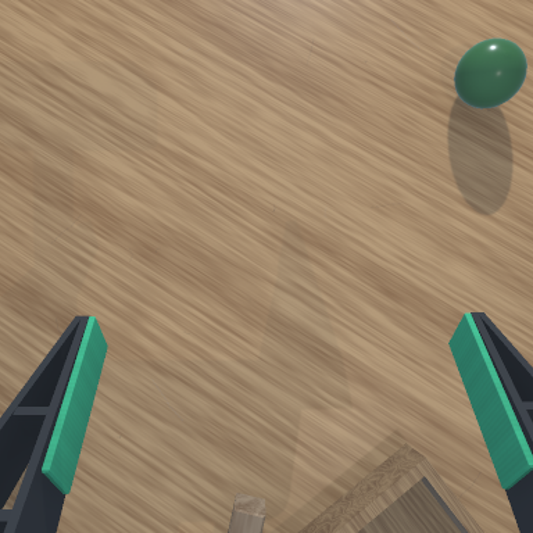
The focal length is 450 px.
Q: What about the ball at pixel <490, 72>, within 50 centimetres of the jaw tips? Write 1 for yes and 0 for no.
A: 1
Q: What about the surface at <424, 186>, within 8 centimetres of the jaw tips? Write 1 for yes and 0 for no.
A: 0
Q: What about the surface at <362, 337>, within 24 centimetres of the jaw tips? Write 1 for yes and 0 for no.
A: 1
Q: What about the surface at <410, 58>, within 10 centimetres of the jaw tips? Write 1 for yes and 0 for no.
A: 0
